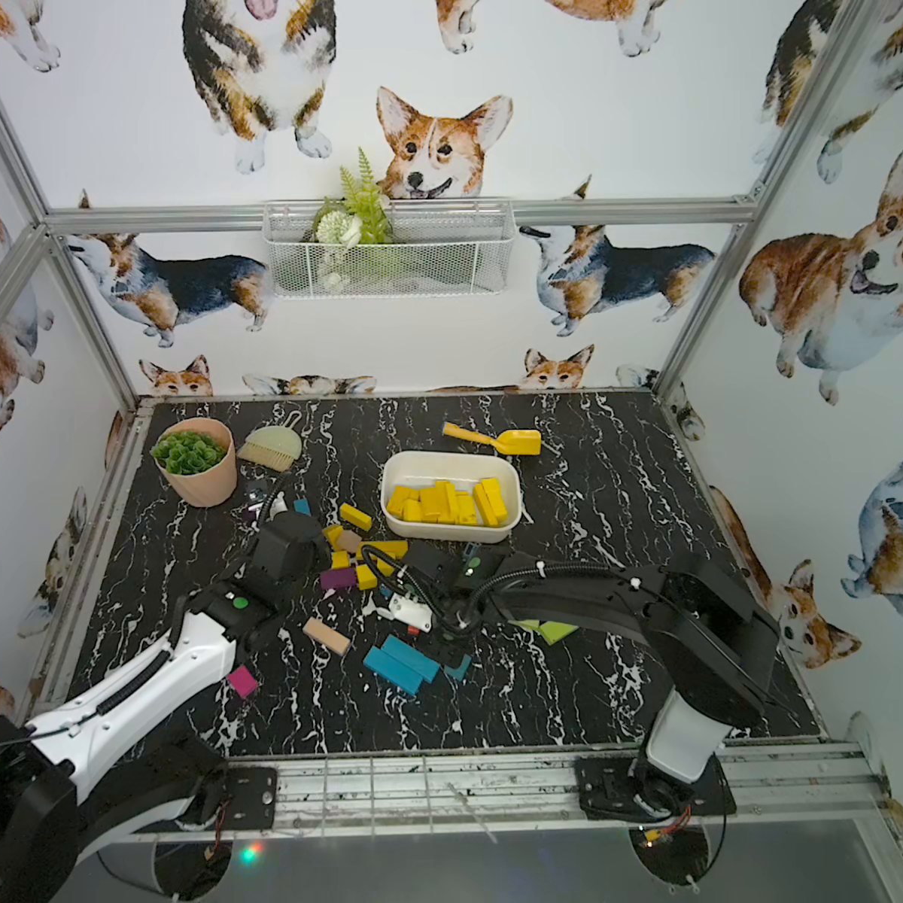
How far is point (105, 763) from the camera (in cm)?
45.0
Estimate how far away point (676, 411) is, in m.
1.258
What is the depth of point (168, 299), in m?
1.083
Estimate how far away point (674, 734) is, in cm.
59.0
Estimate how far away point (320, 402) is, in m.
1.238
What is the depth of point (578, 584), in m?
0.551
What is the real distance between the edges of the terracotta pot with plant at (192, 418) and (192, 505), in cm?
16.1
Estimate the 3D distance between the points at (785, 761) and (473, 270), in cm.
84.8
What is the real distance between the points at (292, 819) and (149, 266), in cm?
92.3
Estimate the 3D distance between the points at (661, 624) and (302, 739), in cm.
55.2
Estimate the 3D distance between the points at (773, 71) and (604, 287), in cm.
39.0
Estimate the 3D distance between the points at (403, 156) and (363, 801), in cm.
95.6
